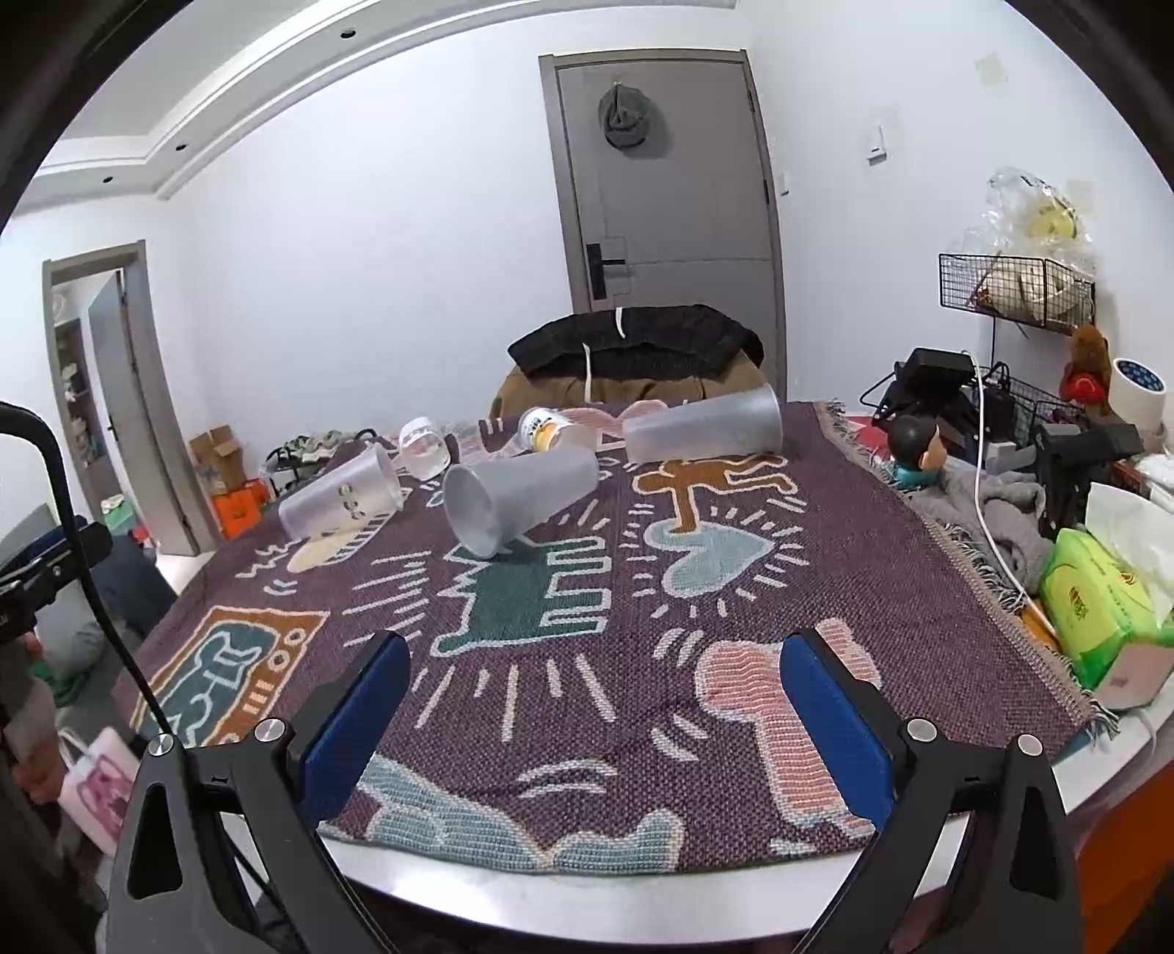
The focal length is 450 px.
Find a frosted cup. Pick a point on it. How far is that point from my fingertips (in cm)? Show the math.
Where the fingertips would meet: at (597, 628), depth ≈ 12.9 cm
Frosted cup: at (495, 501), depth ≈ 36.6 cm
Forward = object depth − fingertip depth = 36.6 − 12.9 = 23.7 cm
Right of the fingertips ≈ -8.2 cm
Down from the fingertips ≈ -3.8 cm
Straight-line distance = √(forward² + right² + down²) = √(23.7² + (-8.2)² + (-3.8)²) = 25.4 cm
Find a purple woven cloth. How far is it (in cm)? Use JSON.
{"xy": [596, 713], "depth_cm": 23.9}
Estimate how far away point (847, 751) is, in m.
0.069
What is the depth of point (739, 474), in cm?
48.4
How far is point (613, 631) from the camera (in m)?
0.296
